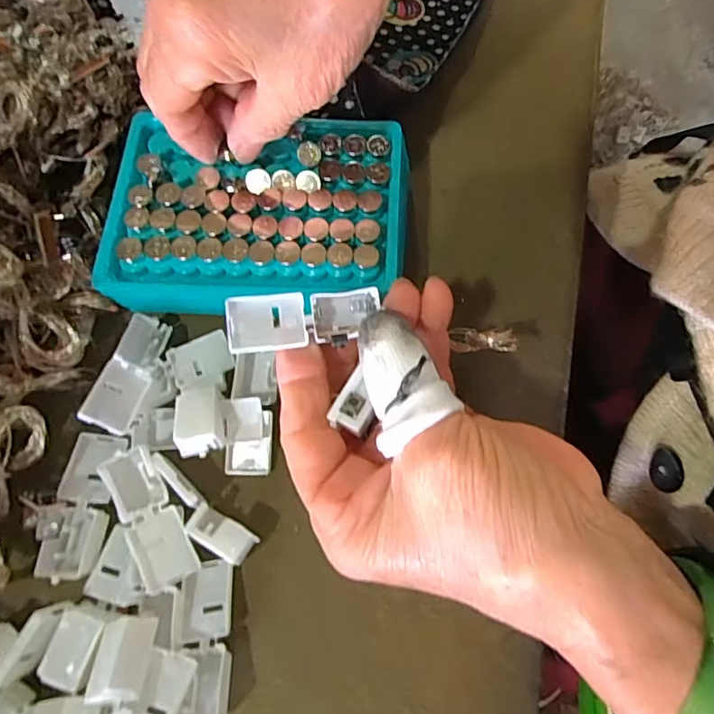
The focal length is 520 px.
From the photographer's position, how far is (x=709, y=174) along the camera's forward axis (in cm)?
21.5

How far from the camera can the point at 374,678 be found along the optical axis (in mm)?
223

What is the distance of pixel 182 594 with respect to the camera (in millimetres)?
231

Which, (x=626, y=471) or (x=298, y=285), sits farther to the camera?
(x=626, y=471)

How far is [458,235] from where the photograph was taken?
27.0 centimetres

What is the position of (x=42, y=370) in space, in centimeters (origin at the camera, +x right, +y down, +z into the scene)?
(-13.3, 0.4, 24.5)

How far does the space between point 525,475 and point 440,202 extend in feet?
0.56

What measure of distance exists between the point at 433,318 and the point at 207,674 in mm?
163

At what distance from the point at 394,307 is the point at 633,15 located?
5.324ft

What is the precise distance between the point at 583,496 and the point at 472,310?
118 millimetres

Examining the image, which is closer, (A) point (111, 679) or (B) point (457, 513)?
(B) point (457, 513)

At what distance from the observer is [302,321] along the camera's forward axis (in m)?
0.20

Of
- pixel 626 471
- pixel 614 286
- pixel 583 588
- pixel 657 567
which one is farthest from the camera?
pixel 614 286

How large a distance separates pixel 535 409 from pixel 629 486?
8.3cm

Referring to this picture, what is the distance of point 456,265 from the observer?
0.870 feet

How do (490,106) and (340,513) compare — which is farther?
(490,106)

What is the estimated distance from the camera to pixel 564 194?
0.27m

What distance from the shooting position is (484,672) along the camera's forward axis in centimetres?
22.0

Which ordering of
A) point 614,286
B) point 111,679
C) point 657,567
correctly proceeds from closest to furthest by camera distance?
1. point 657,567
2. point 111,679
3. point 614,286

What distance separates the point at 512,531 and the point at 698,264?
139 millimetres

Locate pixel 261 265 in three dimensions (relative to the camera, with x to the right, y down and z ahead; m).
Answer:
(-0.041, -0.042, 0.235)

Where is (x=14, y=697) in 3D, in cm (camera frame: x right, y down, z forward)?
(-12.4, 12.3, 22.6)

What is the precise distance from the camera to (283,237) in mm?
235
